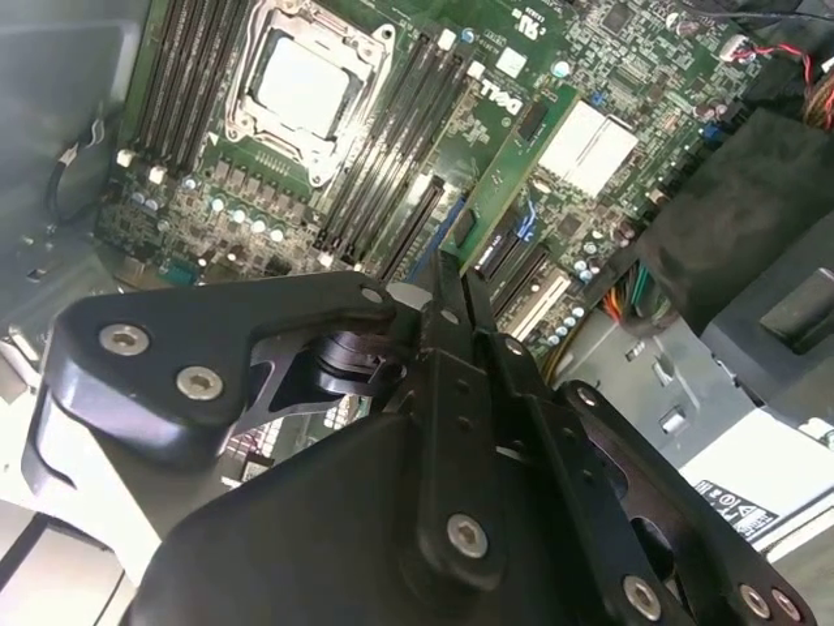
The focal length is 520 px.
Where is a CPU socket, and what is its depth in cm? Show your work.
Position in the image: (310, 74)
Edges: (234, 72), (370, 110)
Size in the image = sqrt((370 - 234)^2 + (110 - 72)^2) = 141 px
True size ≈ 7.9 cm
Depth = focal length * true size / size in the image = 520 * 7.9 / 141 = 29.1 cm
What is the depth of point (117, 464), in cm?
6.8
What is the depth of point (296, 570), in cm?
5.9
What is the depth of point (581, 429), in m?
0.099
